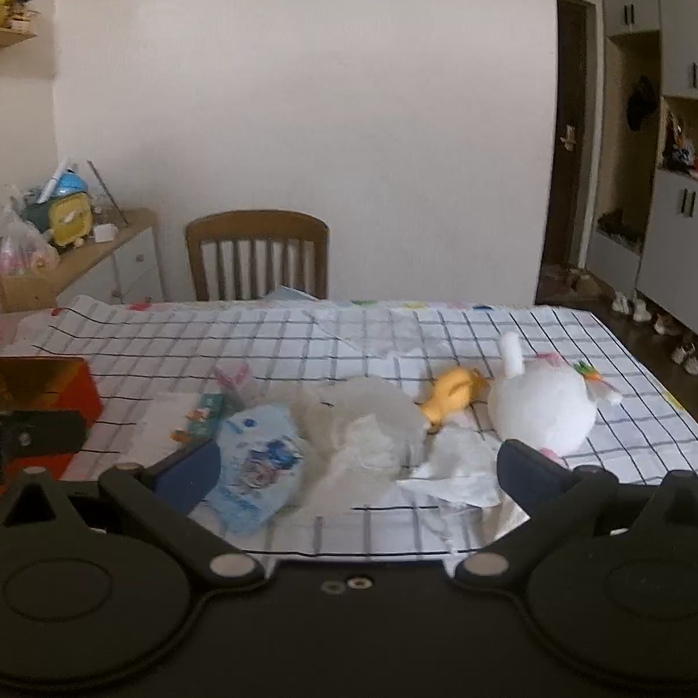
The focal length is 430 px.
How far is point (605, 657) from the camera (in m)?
0.034
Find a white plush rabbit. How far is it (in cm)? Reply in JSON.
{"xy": [544, 405], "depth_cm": 34.8}
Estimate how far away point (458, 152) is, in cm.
120.4
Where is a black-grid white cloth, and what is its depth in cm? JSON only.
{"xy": [154, 351], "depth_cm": 54.7}
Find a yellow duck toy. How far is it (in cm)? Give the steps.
Position in the image: (458, 387)
Edge pixels: (438, 377), (462, 409)
Size in the image = √((462 − 438)² + (409 − 377)²) = 40 px
Real size ≈ 4.1 cm
Distance = focal length × real size ÷ size in the image = 430 × 4.1 ÷ 40 = 44.1 cm
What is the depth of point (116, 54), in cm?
94.8
